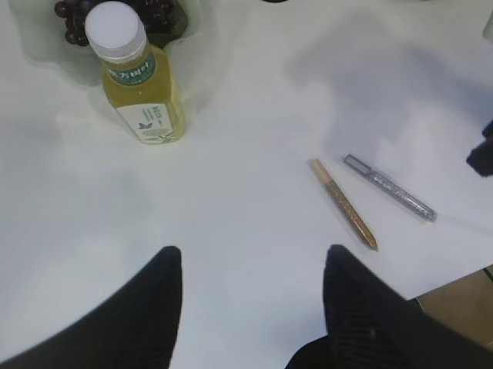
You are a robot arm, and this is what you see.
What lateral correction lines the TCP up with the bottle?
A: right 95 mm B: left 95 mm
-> B: left 95 mm
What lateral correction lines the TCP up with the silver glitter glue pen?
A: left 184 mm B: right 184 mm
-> B: right 184 mm
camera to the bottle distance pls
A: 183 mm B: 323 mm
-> B: 323 mm
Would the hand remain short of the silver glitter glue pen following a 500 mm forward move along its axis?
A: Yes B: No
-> B: No
